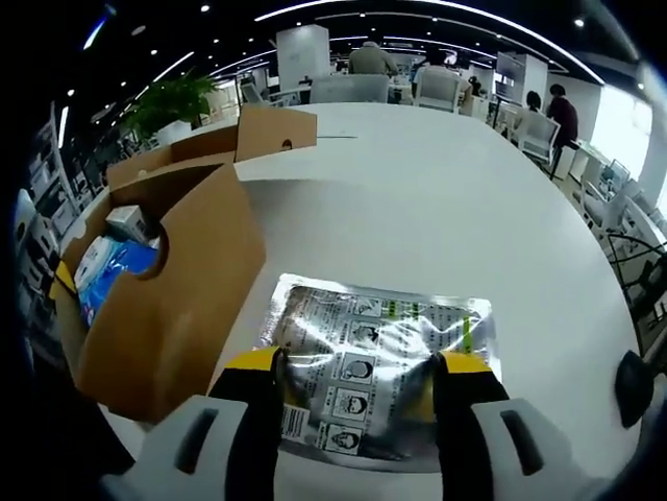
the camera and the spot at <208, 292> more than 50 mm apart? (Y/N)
Y
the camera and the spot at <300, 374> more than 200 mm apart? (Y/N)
N
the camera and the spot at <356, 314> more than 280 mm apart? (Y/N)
N
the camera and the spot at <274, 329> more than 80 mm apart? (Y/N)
Y
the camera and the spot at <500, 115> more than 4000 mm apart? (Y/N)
N
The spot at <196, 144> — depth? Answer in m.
Roughly 0.262 m from the viewpoint.
